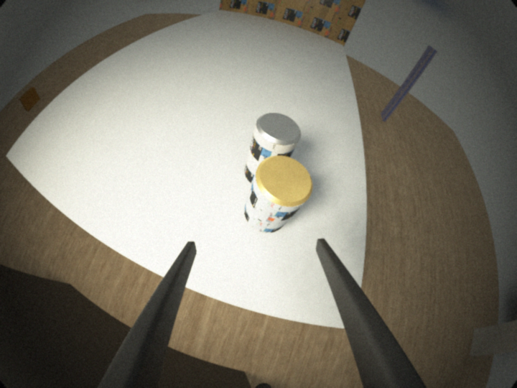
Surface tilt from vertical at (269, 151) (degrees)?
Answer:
0
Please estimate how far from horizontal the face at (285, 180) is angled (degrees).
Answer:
0
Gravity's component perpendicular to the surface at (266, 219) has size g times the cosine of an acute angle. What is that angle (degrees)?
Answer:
90
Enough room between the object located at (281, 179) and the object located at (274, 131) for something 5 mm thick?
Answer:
yes
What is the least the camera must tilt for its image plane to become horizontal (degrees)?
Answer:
31
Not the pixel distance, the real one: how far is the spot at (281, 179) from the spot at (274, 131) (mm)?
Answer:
70
